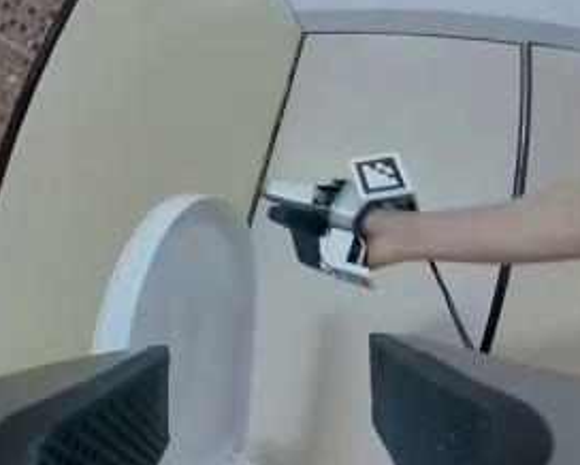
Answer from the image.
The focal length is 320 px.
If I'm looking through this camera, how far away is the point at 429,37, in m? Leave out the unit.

0.998

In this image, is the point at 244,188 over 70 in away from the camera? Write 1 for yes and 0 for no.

0

